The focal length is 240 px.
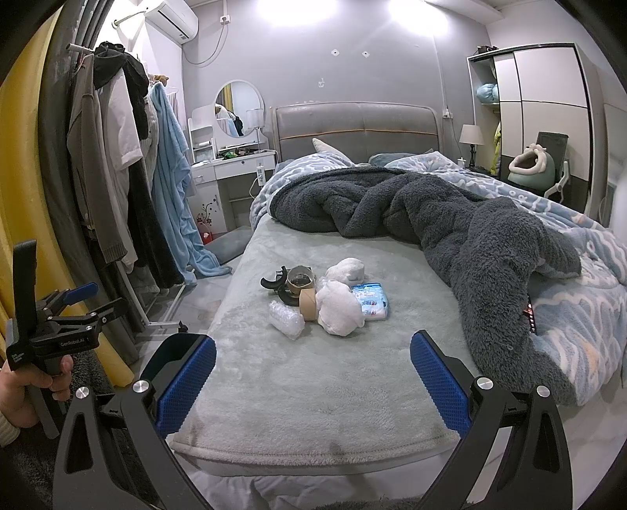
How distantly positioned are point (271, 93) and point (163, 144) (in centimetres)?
120.7

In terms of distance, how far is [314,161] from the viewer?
128.7 cm

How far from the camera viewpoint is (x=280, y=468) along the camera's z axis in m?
0.168

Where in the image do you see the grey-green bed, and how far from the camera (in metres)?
(314, 392), 0.238 metres

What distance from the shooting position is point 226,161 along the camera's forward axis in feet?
5.405

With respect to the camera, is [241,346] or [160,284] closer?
[241,346]

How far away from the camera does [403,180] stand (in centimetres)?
54.8

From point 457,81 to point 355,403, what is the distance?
2905 mm

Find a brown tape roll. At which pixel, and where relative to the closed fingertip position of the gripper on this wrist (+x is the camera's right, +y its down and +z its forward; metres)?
(308,304), offset (-0.008, 0.018, 0.201)

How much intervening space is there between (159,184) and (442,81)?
2.633 metres

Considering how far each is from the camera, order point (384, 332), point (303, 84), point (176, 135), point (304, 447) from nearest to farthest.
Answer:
point (304, 447) → point (384, 332) → point (176, 135) → point (303, 84)

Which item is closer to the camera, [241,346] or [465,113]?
[241,346]

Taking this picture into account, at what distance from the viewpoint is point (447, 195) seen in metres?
0.460

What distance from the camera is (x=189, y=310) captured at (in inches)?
44.69

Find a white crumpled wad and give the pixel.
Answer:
(338,308)

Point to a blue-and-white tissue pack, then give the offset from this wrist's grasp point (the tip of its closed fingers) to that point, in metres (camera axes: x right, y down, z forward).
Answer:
(370, 301), offset (0.084, 0.017, 0.217)

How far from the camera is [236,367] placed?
280 millimetres

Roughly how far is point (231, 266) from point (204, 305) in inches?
15.96

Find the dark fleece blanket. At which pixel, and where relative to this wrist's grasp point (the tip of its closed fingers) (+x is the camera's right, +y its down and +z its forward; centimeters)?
[451,219], offset (26.9, -12.5, 28.2)

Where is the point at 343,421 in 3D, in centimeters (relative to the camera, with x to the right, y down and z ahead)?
(3.0, 15.8, 20.6)

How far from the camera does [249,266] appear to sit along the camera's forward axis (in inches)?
21.56

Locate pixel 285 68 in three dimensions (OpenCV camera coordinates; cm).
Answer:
(-23.8, -171.2, 158.6)
